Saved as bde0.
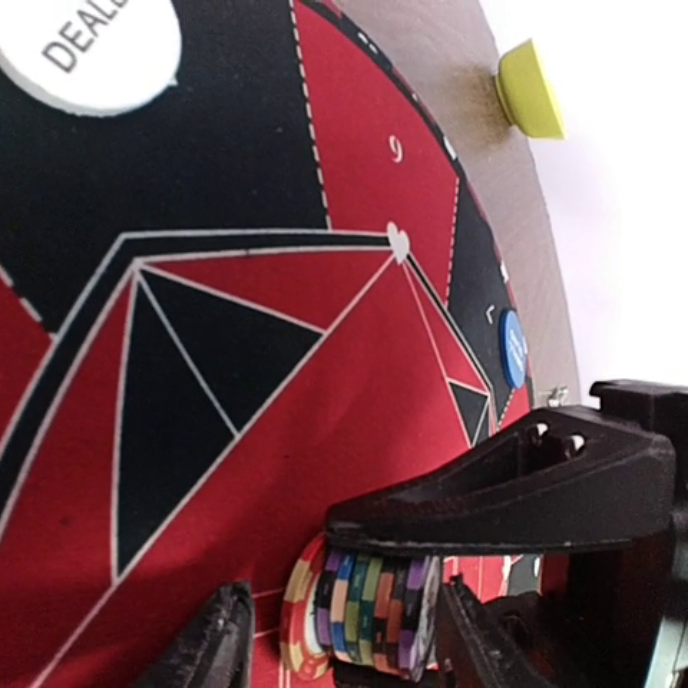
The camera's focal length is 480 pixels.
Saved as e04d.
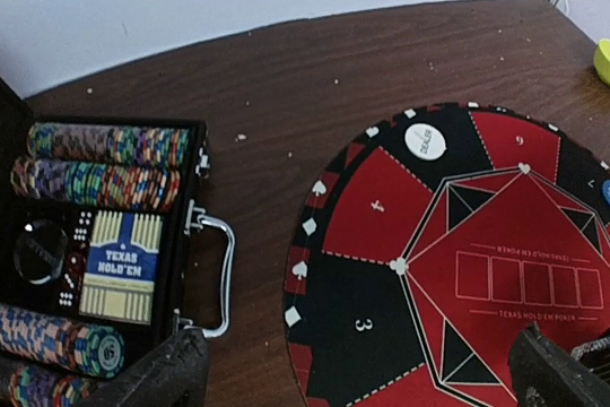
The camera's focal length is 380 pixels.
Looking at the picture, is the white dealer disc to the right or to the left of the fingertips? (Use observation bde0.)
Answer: left
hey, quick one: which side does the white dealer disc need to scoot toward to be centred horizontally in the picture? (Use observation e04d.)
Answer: left
